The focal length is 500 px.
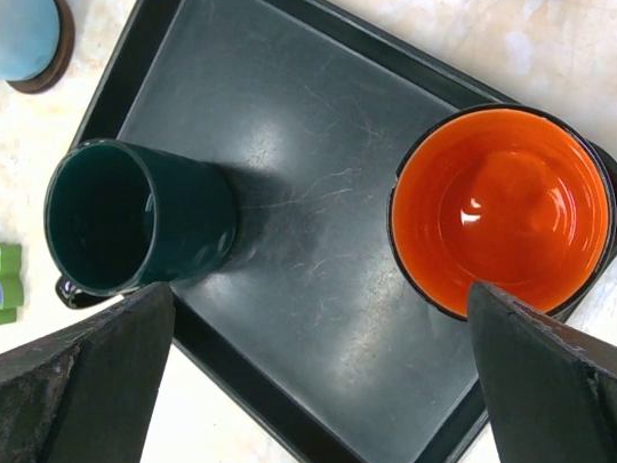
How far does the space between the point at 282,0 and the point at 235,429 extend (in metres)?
0.291

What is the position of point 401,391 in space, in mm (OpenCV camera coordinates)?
(57, 97, 298)

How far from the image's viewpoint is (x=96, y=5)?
0.402 metres

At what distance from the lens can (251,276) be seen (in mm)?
342

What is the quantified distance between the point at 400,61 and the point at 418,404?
203 mm

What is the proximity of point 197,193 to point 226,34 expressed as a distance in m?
0.125

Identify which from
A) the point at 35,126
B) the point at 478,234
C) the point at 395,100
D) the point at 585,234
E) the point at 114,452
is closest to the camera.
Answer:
the point at 114,452

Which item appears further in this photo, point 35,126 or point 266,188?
point 35,126

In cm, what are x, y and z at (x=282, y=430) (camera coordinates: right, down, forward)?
(-1.6, 12.5, 31.2)

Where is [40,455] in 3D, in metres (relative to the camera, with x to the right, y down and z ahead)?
(-0.043, 0.036, 0.082)

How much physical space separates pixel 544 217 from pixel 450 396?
116 millimetres

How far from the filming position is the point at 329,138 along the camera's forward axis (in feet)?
1.036

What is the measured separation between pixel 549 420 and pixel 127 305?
0.313 feet

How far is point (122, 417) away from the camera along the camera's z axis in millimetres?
114

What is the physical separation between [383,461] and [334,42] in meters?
0.264

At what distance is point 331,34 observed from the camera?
12.24 inches

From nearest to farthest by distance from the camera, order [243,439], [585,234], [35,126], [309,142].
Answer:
1. [585,234]
2. [309,142]
3. [243,439]
4. [35,126]

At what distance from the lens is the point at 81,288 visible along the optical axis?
11.40 inches

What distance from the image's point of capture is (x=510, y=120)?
0.202m

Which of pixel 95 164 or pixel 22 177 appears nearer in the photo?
pixel 95 164

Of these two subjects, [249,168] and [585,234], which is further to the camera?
[249,168]

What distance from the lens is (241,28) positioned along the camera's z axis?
0.343m

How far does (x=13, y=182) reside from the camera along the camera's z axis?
447 mm
